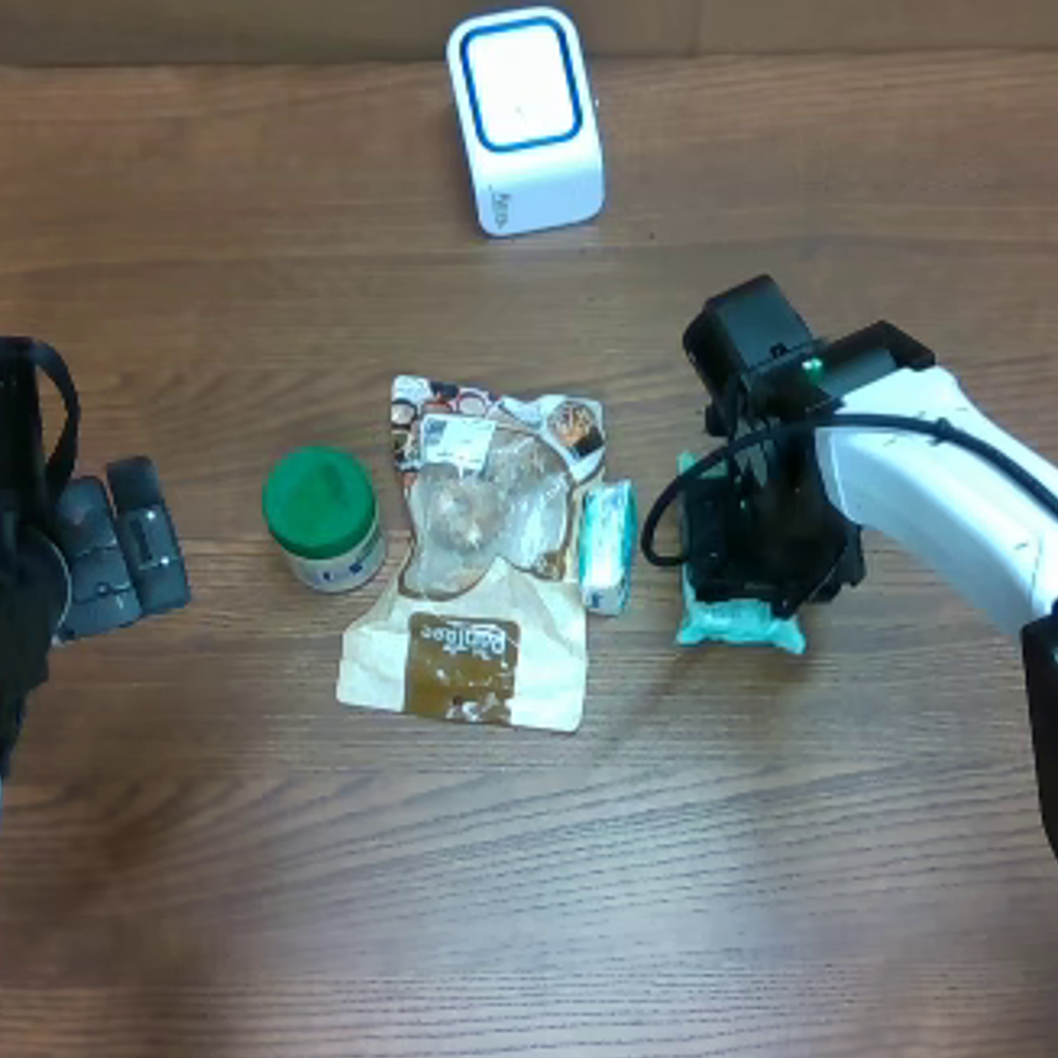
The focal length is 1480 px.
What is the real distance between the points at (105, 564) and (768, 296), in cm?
35.0
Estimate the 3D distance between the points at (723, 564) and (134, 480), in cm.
33.2
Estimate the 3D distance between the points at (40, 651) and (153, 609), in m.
0.159
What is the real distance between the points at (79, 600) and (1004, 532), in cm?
37.8
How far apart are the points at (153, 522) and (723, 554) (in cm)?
32.5
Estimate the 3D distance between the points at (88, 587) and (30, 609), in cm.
14.1
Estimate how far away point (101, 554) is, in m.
0.625
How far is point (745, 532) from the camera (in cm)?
80.6
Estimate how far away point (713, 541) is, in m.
0.834
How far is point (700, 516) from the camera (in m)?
0.839
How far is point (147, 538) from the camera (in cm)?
64.9
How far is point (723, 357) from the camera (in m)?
0.764
